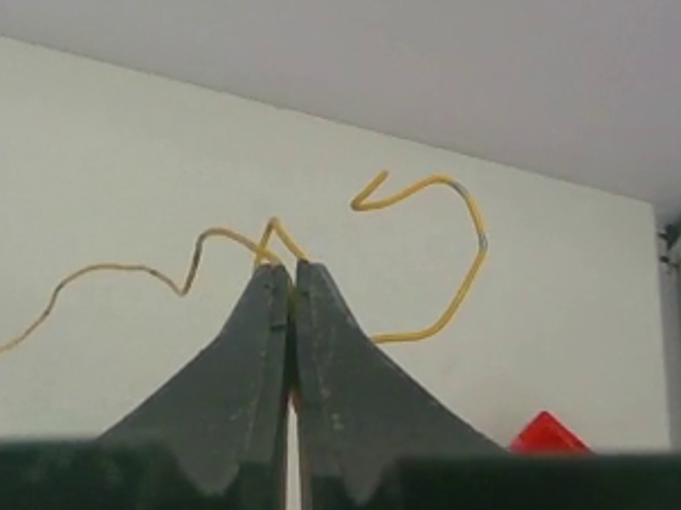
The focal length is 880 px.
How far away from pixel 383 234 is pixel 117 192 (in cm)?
25.3

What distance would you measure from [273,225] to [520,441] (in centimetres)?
29.2

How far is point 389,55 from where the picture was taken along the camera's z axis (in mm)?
833

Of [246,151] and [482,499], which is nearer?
[482,499]

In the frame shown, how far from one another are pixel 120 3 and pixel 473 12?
345 millimetres

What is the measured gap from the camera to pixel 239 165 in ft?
2.811

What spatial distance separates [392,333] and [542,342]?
137 millimetres

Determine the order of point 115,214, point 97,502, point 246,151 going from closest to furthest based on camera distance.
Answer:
1. point 97,502
2. point 115,214
3. point 246,151

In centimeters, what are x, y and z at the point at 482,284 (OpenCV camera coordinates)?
(13.0, 2.6, 82.7)

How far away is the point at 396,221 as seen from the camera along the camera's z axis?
2.793 ft

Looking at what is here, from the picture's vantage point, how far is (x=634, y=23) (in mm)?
760

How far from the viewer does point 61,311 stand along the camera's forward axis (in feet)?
2.394

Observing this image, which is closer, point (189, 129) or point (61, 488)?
point (61, 488)

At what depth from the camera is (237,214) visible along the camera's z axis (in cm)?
82.1

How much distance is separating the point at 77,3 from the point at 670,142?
0.601 metres

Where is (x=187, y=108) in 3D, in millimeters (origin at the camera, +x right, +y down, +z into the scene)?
(-158, -150, 887)

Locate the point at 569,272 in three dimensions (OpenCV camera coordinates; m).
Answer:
(0.218, 0.016, 0.853)

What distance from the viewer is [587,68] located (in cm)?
80.6

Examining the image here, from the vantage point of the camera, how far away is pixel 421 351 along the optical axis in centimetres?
77.2

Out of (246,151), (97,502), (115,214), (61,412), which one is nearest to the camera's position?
(97,502)

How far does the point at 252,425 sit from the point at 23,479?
0.052 metres

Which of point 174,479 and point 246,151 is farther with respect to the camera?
point 246,151

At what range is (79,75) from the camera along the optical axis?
0.888 meters
